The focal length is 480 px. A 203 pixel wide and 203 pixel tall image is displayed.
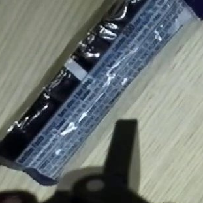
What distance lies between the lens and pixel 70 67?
0.264 meters

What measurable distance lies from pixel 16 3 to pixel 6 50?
0.092ft

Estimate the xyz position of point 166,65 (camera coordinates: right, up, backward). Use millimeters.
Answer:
(38, 21, -278)

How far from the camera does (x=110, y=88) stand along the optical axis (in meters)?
0.263

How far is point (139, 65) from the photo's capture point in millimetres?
257

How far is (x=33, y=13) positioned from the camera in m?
0.273

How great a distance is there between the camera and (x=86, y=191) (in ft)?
0.371

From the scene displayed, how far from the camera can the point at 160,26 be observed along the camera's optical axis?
249mm

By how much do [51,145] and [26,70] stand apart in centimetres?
4.6

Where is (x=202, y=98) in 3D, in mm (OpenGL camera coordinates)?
(61, 1, -284)

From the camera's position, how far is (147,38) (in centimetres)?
25.1

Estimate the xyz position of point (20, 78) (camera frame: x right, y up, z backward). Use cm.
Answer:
(-4.6, 1.4, -28.8)

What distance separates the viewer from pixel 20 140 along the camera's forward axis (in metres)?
0.284

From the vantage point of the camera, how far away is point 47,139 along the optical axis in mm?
280
